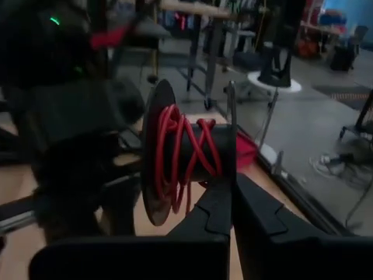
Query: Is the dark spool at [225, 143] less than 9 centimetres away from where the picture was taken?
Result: No.
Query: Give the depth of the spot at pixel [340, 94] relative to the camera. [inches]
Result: 150.7 inches.
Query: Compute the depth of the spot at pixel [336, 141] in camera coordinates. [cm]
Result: 247.8 centimetres.
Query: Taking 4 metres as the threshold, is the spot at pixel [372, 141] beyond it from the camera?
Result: No.
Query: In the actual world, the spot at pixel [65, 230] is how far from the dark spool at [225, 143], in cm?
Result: 12.5 centimetres.
